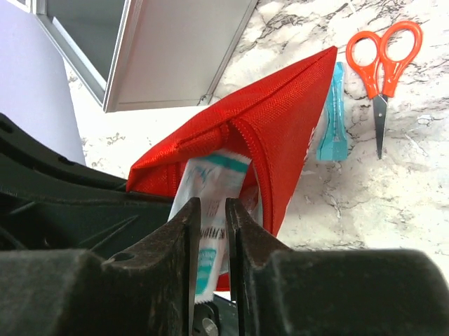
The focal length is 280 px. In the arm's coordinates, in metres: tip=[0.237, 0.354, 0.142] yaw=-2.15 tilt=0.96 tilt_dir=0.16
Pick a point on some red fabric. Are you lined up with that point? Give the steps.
Red fabric: at (265, 122)
Going straight down, the gripper lands at: (216, 201)
Offset right in the picture ≈ 0.029 m
Offset up in the picture ≈ 0.044 m
Picture right, in the arm's axes = (cos(yaw), sin(yaw)) = (cos(-2.15), sin(-2.15)) = (-0.547, -0.837)
Picture up, in the arm's axes = (-sin(yaw), cos(yaw)) = (0.837, -0.547)
Move = offset right × picture right + offset up × picture up = 0.029 × (-0.547, -0.837) + 0.044 × (0.837, -0.547) = (0.021, -0.048) m
Target = tip + move = (0.237, 0.354) + (0.021, -0.048) = (0.258, 0.306) m
Distance to move = √(0.021² + (-0.048)²) = 0.052 m
Lined up (within 0.02 m)? 0.052 ≥ 0.02, so no
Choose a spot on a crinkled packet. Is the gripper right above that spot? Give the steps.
Crinkled packet: at (212, 178)
Going straight down, the gripper lands at: (216, 201)
Offset right in the picture ≈ 0.001 m
Offset up in the picture ≈ 0.015 m
Picture right, in the arm's axes = (cos(yaw), sin(yaw)) = (cos(-2.15), sin(-2.15)) = (-0.547, -0.837)
Picture up, in the arm's axes = (-sin(yaw), cos(yaw)) = (0.837, -0.547)
Move = offset right × picture right + offset up × picture up = 0.001 × (-0.547, -0.837) + 0.015 × (0.837, -0.547) = (0.012, -0.009) m
Target = tip + move = (0.237, 0.354) + (0.012, -0.009) = (0.249, 0.345) m
Distance to move = √(0.012² + (-0.009)²) = 0.015 m
Lined up (within 0.02 m)? 0.015 < 0.02, so yes
